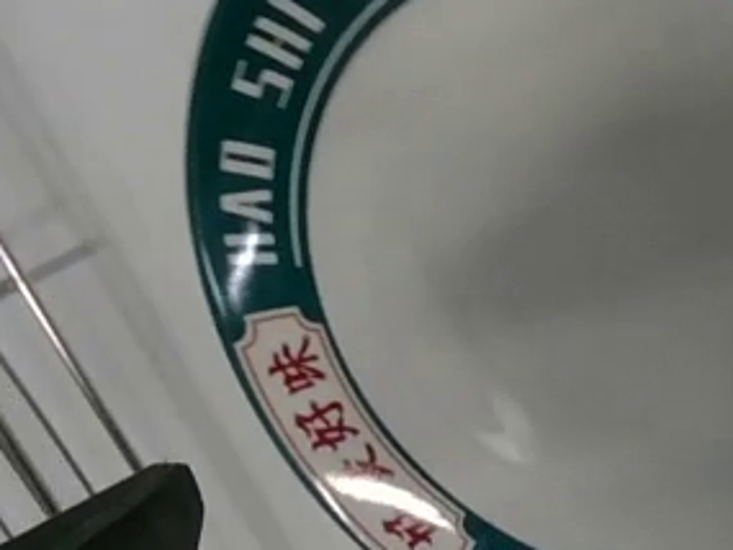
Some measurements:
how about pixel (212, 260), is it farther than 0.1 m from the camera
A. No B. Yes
B.

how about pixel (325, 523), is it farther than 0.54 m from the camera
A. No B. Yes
A.

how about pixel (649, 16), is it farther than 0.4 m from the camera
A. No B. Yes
A.

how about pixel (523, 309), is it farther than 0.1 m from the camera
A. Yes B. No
A.

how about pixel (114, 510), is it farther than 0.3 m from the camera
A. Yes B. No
B.

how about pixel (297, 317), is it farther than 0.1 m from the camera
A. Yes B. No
A.

